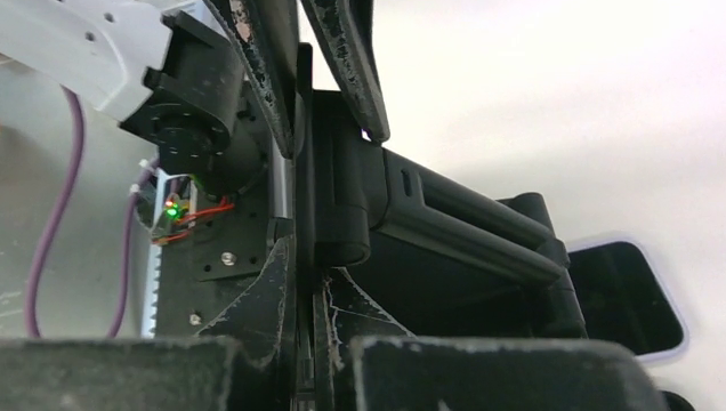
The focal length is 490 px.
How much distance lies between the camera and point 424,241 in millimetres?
132

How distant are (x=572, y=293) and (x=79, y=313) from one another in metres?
0.40

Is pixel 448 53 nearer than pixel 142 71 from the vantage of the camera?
No

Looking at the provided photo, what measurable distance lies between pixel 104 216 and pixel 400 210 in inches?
16.03

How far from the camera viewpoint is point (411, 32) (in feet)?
1.51

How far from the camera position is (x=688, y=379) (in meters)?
0.30

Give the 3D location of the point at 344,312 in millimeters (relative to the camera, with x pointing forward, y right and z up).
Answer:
(90, -4, -19)

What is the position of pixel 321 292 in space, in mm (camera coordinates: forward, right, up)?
(100, -9, -18)

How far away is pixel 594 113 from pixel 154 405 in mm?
409

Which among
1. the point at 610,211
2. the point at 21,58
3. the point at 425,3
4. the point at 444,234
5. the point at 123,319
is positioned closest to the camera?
the point at 444,234

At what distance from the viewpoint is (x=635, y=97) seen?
38.5 centimetres

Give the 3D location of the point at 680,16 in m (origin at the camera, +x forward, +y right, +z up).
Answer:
(0.408, 0.247, 0.148)

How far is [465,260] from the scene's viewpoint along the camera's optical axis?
5.64 inches

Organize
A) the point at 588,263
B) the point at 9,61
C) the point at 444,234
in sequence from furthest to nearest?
1. the point at 9,61
2. the point at 588,263
3. the point at 444,234

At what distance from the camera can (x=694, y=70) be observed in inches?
15.16

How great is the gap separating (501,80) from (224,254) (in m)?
0.27

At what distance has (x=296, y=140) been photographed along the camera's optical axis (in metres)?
0.12

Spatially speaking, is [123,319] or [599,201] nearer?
[599,201]

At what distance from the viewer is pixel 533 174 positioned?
1.230ft

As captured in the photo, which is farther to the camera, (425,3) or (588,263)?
(425,3)

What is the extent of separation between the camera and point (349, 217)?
0.11 metres

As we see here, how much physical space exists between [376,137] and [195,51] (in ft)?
0.75

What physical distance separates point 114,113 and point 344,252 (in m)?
0.25
